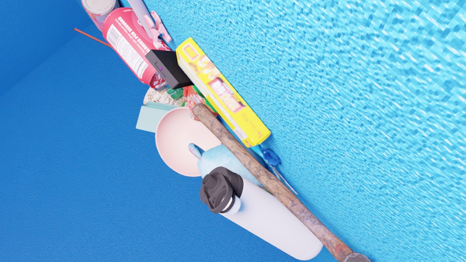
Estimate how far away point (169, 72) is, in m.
0.56
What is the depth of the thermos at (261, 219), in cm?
60.1
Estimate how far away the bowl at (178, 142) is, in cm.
84.1
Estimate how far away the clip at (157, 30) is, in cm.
57.8
